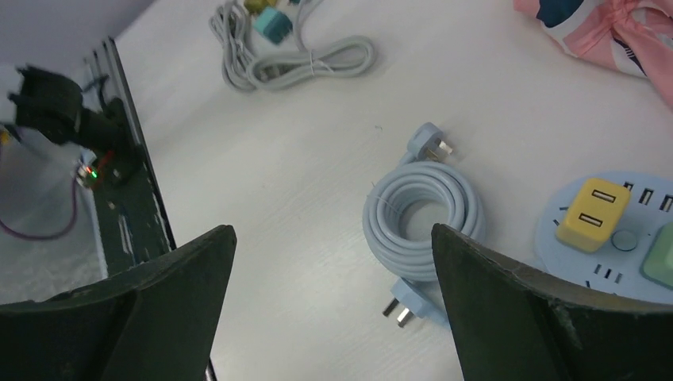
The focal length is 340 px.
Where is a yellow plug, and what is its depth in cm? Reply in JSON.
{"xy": [591, 214], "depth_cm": 21.7}
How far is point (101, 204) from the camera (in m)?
0.555
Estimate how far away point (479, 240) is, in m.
0.285
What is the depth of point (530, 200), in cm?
30.2
